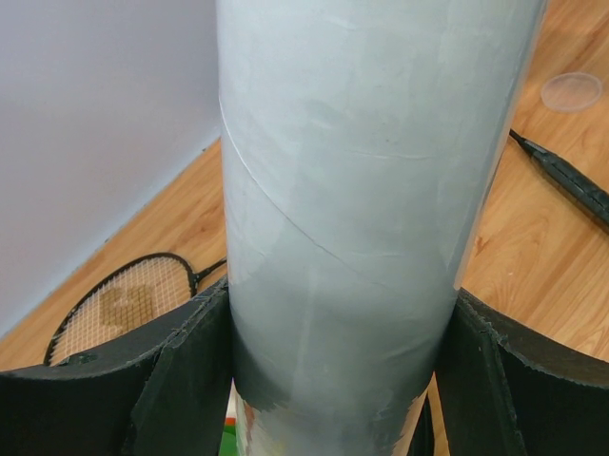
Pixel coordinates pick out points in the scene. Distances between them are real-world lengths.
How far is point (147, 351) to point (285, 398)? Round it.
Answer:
4 centimeters
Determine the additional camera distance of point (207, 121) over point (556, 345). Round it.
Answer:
67 centimeters
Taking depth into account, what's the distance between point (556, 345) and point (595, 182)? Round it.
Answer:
41 centimeters
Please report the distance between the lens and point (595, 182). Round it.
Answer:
40 centimeters
